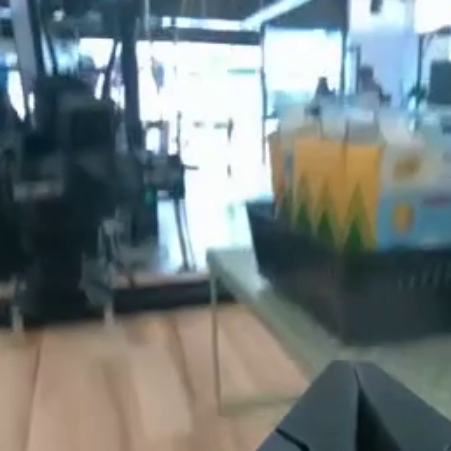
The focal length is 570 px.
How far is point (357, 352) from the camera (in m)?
0.280
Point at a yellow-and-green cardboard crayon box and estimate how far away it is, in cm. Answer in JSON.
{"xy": [378, 193], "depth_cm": 26.4}
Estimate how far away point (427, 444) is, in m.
0.072
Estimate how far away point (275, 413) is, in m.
0.517
